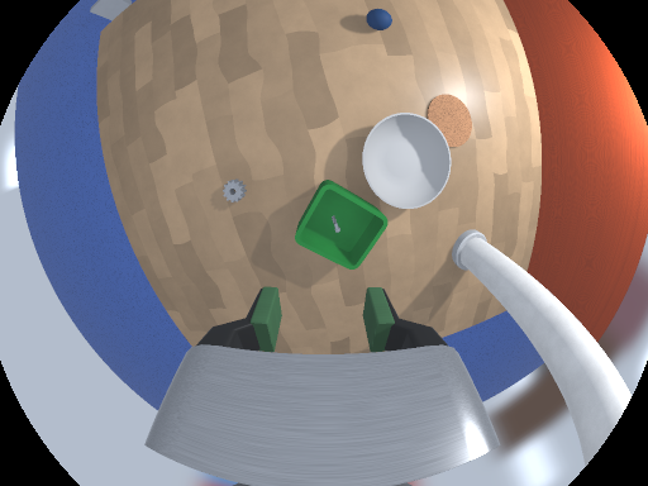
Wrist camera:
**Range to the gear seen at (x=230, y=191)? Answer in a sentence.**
The gear seen at (x=230, y=191) is at a depth of 0.326 metres.

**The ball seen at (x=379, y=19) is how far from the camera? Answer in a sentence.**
From the viewpoint of this photo, the ball seen at (x=379, y=19) is 0.193 metres away.

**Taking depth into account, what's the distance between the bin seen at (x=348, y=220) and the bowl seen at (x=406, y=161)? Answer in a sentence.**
Measured in 3D, the distance from the bin seen at (x=348, y=220) to the bowl seen at (x=406, y=161) is 0.144 metres.

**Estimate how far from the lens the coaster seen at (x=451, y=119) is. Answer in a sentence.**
By my estimate, the coaster seen at (x=451, y=119) is 0.290 metres from the camera.

